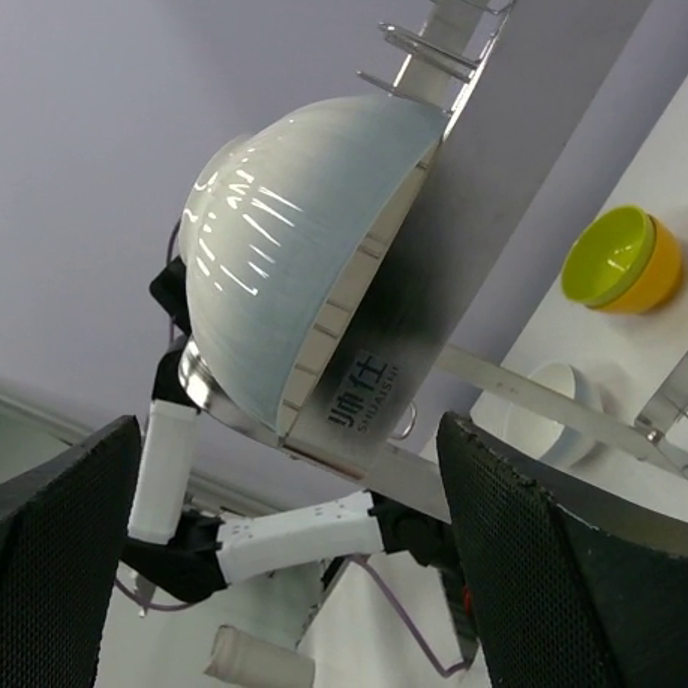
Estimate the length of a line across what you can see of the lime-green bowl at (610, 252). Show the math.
True span ≈ 11.1 cm
Opposite edges: (578, 302), (641, 208)
Span in pixels = sqrt((641 - 578)^2 + (302 - 208)^2) = 113 px
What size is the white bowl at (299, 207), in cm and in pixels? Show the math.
True span ≈ 8.9 cm
Opposite edges: (212, 369), (353, 97)
Span in pixels = sqrt((353 - 212)^2 + (369 - 97)^2) = 306 px
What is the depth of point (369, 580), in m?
1.019
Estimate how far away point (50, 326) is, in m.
0.973
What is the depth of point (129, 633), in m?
2.734
